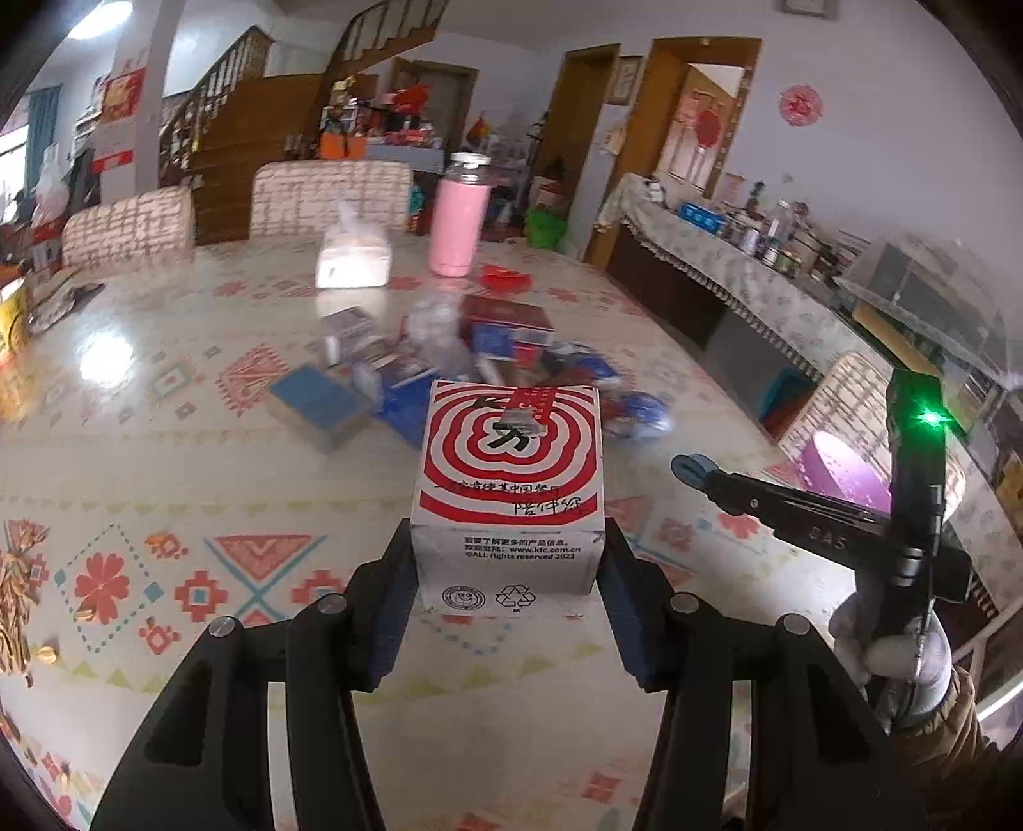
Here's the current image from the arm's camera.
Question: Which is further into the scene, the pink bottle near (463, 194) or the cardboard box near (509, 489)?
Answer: the pink bottle

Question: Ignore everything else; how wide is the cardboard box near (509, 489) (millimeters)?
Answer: 52 mm

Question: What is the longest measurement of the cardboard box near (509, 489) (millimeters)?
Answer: 74 mm

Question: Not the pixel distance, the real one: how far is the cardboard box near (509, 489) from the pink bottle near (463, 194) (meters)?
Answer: 0.491 m

